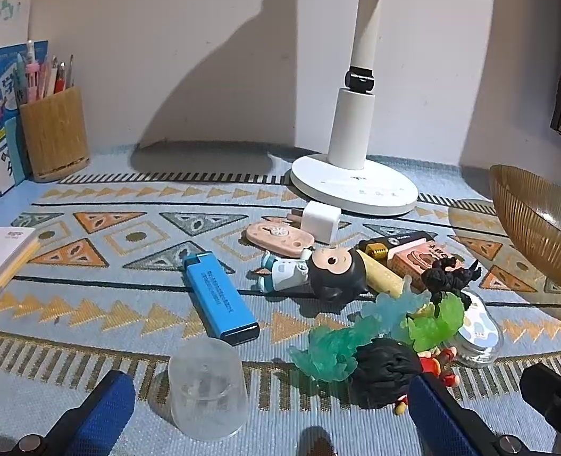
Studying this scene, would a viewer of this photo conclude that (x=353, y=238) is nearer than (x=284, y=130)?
Yes

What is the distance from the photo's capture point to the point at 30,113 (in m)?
0.32

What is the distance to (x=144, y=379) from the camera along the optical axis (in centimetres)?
14.9

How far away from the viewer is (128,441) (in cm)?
11.7

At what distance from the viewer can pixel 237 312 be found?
0.18 metres

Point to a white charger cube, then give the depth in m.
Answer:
[320,216], 0.271 m

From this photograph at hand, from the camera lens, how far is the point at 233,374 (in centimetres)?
12.3

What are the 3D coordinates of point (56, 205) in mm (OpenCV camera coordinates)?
(-254, -35, 310)

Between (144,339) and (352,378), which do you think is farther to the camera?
(144,339)

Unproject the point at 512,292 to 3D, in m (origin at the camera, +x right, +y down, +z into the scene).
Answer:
(0.222, 0.052, 0.249)

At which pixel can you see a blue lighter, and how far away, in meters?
(222, 299), 0.193 meters

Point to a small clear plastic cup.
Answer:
[208,392]

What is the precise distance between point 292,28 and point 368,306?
1.243 feet

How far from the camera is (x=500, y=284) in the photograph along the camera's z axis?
258 millimetres

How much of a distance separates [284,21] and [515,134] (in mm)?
416

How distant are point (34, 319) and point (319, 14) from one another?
465 mm

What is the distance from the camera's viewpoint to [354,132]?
385 millimetres

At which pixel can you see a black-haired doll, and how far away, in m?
[384,371], 0.139 m

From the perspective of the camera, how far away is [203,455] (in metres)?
0.12

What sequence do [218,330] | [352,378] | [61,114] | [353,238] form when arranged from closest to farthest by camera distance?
[352,378] → [218,330] → [353,238] → [61,114]

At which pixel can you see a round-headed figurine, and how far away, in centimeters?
(325, 270), 19.9 centimeters

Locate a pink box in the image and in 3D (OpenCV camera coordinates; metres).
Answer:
[421,259], at (0.112, 0.022, 0.241)

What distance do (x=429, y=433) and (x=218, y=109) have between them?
1.492 feet
